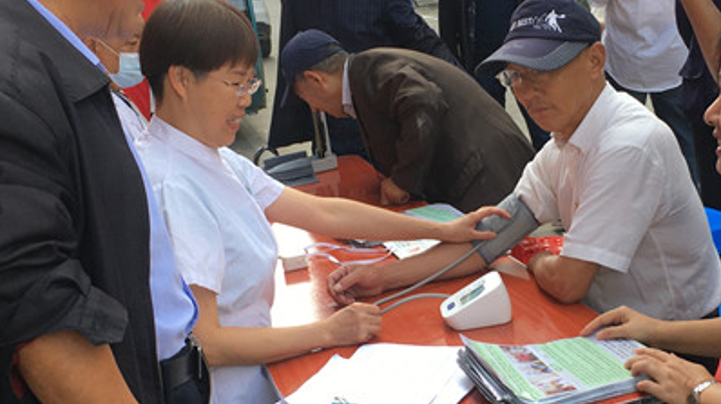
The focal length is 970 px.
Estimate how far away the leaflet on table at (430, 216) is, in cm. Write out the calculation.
Edge pixels: (446, 204), (397, 258)
Physical size ≈ 23.1 cm
Size in the image = √((446 − 397)² + (258 − 204)²) = 73 px
Depth = focal length × physical size / size in the image = 970 × 23.1 / 73 = 306.9 cm
